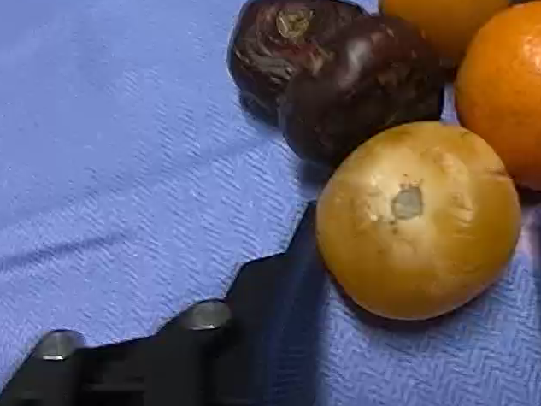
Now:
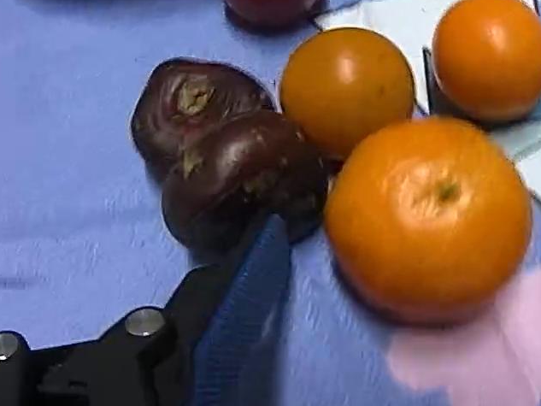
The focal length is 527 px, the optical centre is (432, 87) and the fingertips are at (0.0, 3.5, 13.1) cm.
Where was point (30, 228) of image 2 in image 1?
[113, 185]
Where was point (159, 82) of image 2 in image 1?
[253, 13]
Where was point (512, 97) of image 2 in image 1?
out of view
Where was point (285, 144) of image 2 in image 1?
[411, 40]
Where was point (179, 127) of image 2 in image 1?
[283, 50]
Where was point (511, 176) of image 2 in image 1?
out of view
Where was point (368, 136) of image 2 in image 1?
[486, 23]
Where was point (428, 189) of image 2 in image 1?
out of view
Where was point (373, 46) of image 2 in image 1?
out of view
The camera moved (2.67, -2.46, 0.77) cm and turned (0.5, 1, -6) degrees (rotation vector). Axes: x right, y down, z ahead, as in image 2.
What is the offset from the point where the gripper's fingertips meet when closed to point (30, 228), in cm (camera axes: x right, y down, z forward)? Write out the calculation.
Match in image 1: (113, 185)
Lens distortion: too large to triangulate
Estimated depth ~ 12.7 cm
Right of the camera ~ -12.8 cm
Down from the camera ~ 4.5 cm
From the fingertips = (right, down, depth) - fingertips = (-12.8, 4.5, 12.7) - (0.0, 3.5, 13.1) = (-12.8, 1.0, -0.4) cm
If I closed now, would that point be between the fingertips? no
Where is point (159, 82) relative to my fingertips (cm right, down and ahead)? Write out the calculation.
Match in image 1: (253, 13)
Lens distortion: too large to triangulate
Estimated depth ~ 14.0 cm
Right of the camera ~ -8.0 cm
Down from the camera ~ -0.1 cm
From the fingertips = (right, down, depth) - fingertips = (-8.0, -0.1, 14.0) - (0.0, 3.5, 13.1) = (-8.0, -3.6, 0.9) cm
If I closed now, would that point be between the fingertips? no
